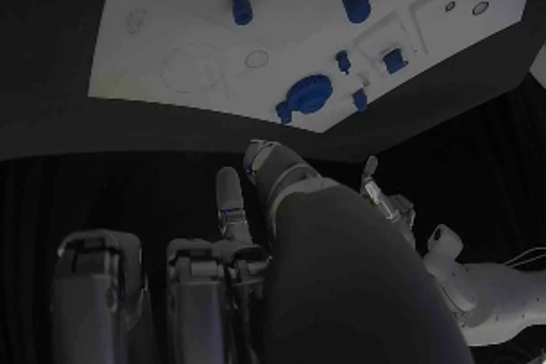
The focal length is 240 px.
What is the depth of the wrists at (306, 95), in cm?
30.9
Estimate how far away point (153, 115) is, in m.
0.242
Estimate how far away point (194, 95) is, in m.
0.239
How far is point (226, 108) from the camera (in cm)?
28.5
